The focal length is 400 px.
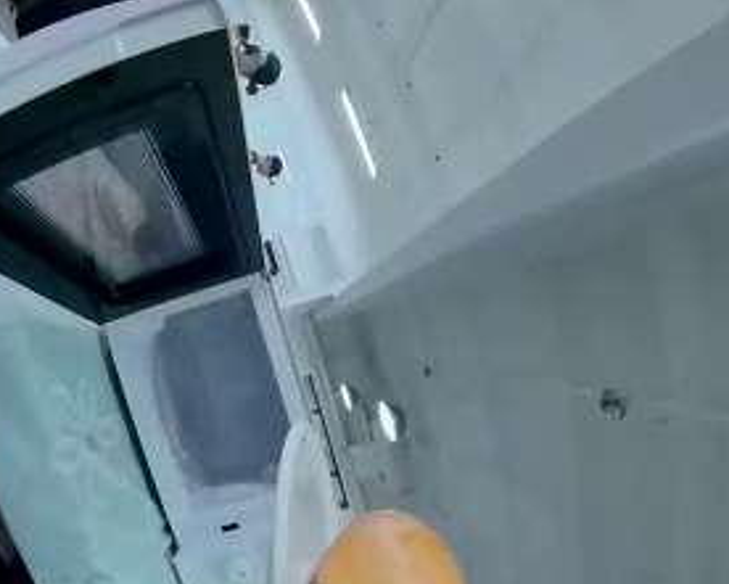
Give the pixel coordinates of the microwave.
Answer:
(117,196)

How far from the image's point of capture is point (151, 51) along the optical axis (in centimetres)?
14.1

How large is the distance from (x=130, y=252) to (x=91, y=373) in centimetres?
15.3

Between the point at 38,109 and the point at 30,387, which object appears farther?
the point at 30,387

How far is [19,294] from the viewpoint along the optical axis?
27.4cm

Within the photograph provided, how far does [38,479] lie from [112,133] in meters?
0.287

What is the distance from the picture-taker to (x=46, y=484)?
0.788 feet

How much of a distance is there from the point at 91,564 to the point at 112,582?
0.027 metres

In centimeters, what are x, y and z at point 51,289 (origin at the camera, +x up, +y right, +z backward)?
(1.8, -27.0, -29.0)

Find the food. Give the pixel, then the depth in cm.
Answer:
[389,572], 11.3 cm

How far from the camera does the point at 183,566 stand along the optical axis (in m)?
0.358

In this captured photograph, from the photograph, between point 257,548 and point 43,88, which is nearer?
point 43,88

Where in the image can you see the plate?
(286,524)

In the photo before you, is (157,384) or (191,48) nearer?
(191,48)

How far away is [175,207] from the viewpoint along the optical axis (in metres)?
0.288

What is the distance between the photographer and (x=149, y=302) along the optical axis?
1.386 feet

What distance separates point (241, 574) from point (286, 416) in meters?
0.203

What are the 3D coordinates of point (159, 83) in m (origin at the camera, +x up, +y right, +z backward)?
(0.096, -0.082, -0.159)

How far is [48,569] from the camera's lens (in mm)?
225

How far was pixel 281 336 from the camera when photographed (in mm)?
478
